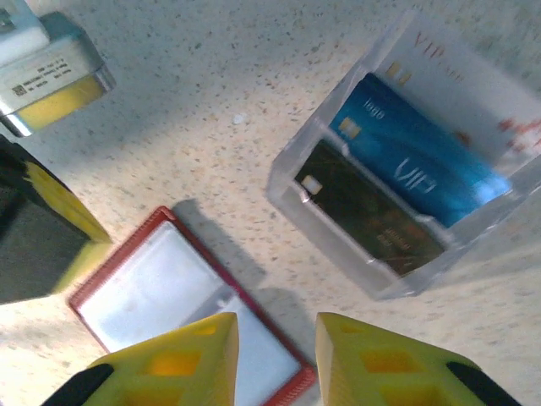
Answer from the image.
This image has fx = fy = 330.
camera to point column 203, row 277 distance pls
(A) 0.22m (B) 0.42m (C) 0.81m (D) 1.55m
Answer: (A)
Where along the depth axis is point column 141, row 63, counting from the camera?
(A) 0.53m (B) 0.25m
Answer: (B)
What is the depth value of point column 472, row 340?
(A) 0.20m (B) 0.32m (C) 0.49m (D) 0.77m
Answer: (A)
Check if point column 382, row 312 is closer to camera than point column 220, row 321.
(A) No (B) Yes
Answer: (A)
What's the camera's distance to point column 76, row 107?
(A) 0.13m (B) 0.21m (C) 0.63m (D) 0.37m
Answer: (A)
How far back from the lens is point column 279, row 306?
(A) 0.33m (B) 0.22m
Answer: (B)
